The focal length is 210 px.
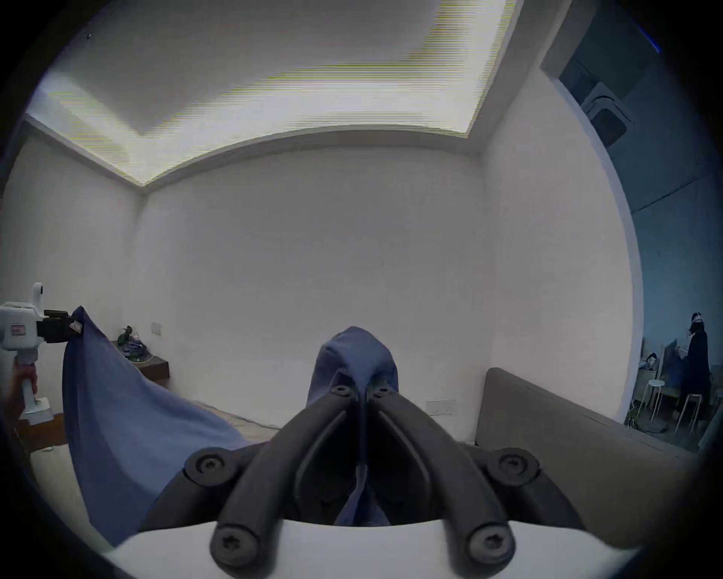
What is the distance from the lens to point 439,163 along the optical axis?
117.7 cm

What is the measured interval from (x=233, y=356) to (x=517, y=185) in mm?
1908

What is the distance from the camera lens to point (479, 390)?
1032mm

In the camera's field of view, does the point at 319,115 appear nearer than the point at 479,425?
No

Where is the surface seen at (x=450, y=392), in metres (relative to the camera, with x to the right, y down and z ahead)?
(0.500, 0.578, 1.054)

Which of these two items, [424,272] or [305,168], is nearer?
[424,272]

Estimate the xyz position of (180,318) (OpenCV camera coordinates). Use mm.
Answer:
(-1376, 216, 1243)

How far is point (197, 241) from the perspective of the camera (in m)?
1.287

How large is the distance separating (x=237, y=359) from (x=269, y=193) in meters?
1.108

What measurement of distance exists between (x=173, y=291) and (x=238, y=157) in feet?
3.833

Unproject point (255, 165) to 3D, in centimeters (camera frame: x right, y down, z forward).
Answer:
(-79.1, -93.0, 130.2)

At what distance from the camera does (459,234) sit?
113.0cm

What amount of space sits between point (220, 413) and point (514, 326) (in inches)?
73.37

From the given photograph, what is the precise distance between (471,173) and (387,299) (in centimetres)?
100.5

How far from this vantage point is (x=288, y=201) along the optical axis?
1.243 metres

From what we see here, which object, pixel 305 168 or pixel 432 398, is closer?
pixel 432 398

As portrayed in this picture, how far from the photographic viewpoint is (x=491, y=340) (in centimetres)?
105.5

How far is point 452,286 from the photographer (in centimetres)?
110.8

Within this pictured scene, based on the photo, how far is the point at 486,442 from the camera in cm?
82.6

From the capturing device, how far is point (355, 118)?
1.080m

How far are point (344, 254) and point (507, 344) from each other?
1.010 metres
